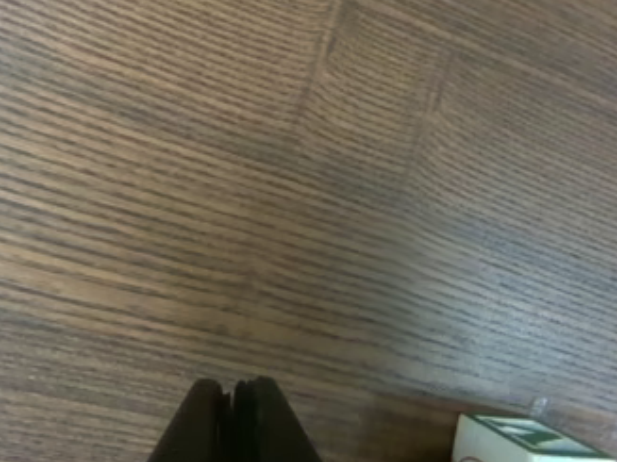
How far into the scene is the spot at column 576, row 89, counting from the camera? approximately 7.8 inches
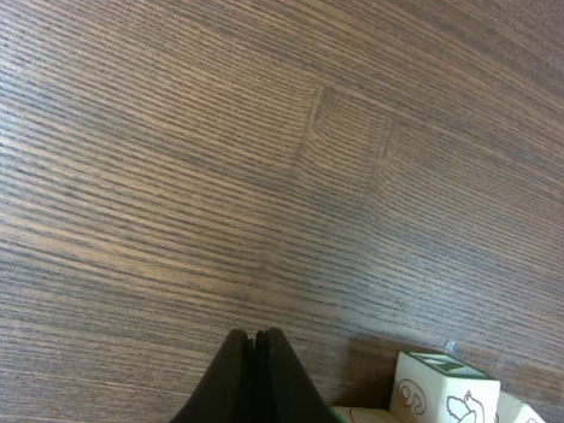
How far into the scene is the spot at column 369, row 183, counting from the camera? approximately 6.9 inches
